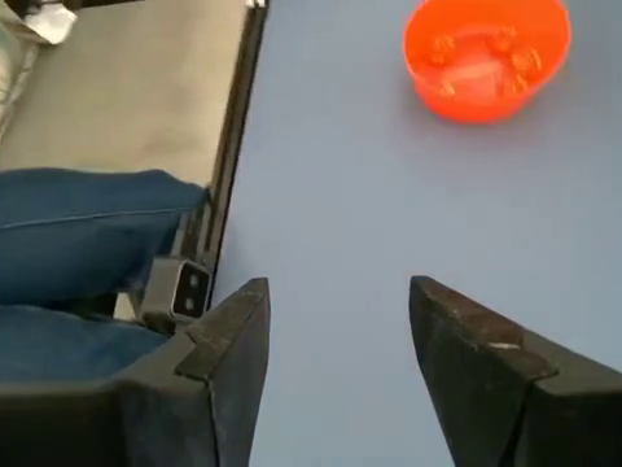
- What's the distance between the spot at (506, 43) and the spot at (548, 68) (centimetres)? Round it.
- around 5 centimetres
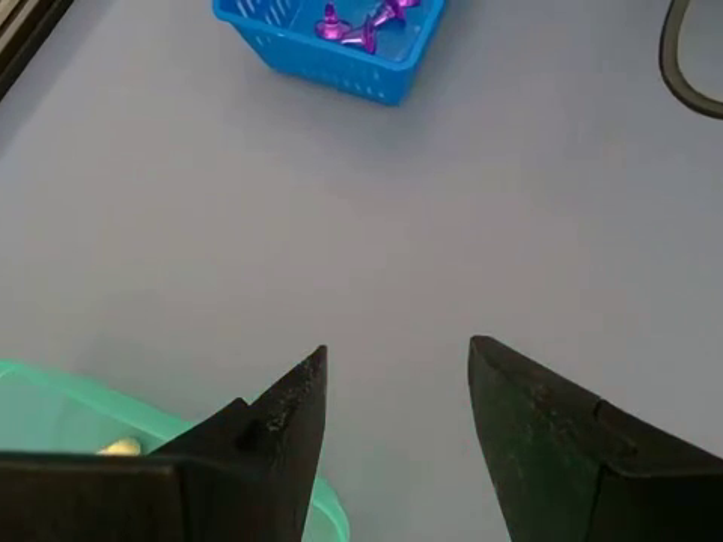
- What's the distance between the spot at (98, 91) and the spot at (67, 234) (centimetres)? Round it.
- around 10 centimetres
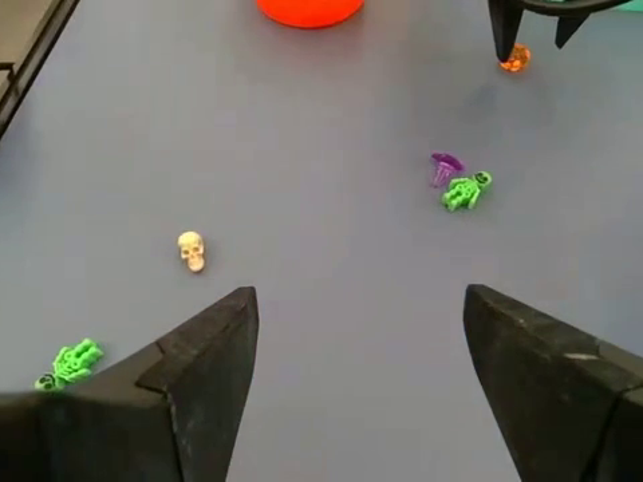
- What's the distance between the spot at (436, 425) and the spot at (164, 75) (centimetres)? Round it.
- around 31 centimetres
